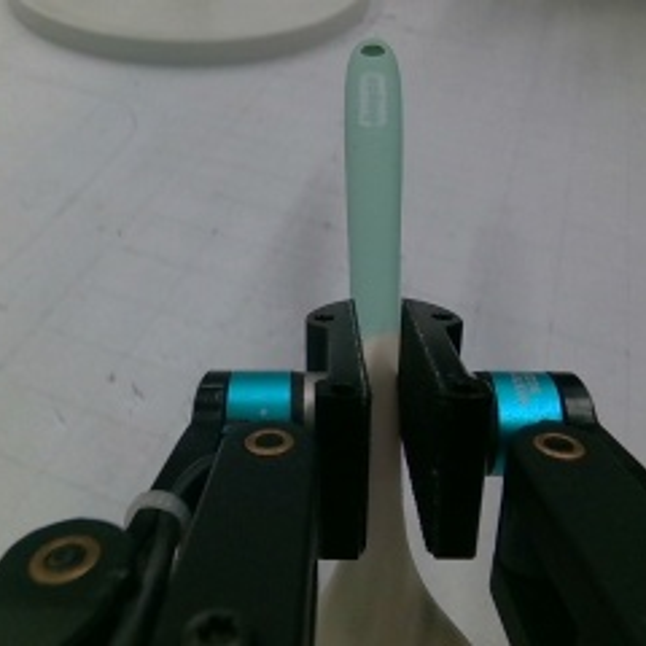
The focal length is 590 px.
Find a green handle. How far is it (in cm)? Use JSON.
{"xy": [372, 154], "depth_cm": 11.3}
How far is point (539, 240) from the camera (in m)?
0.217
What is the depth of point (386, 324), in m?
0.106
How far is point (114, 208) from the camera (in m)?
0.213
